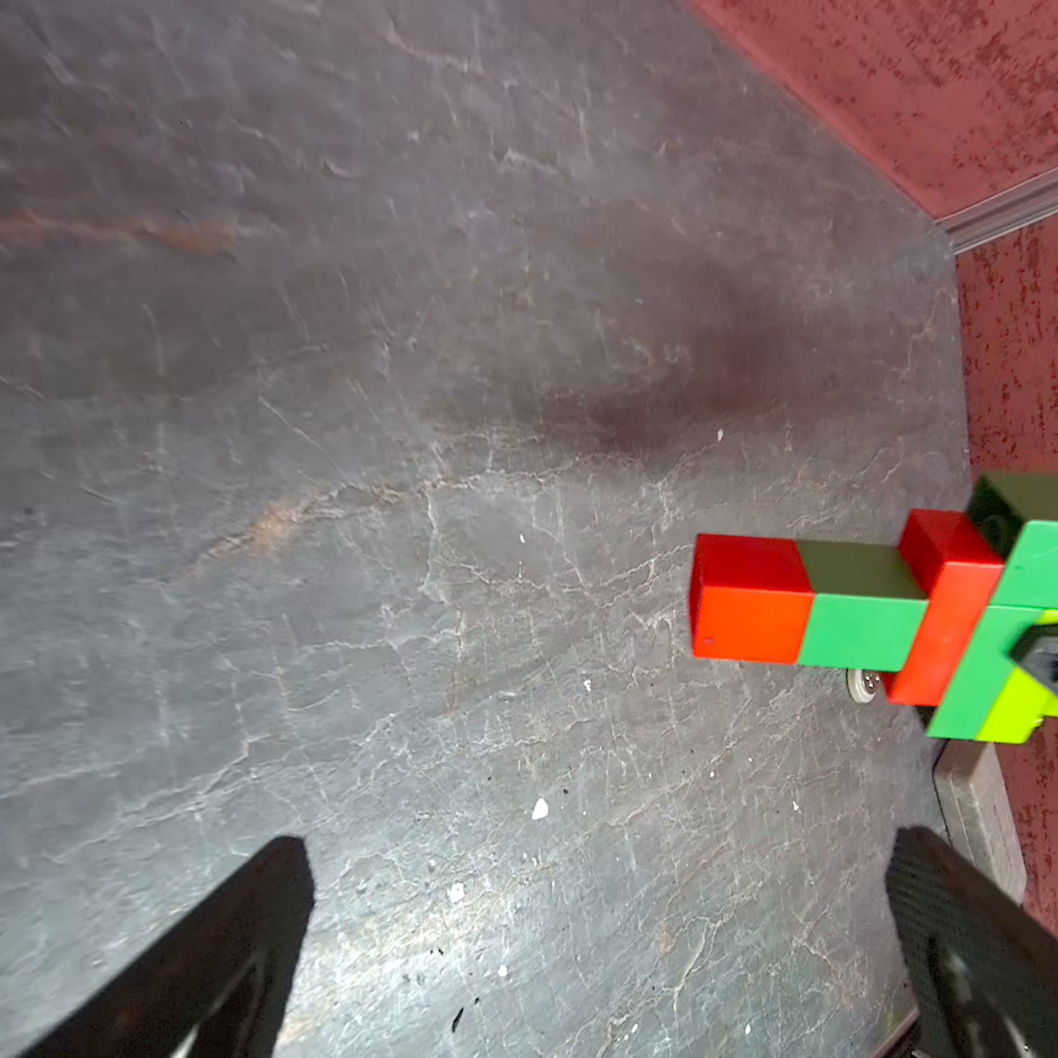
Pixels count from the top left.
If the camera pans right, does the brick at column 751, row 592 leave the frame earlier or later than whatever is at the centre right now?
A: later B: earlier
=> A
Which side edge of the frame is the green block at column 868, row 600 farthest from: right or left?
A: left B: right
=> A
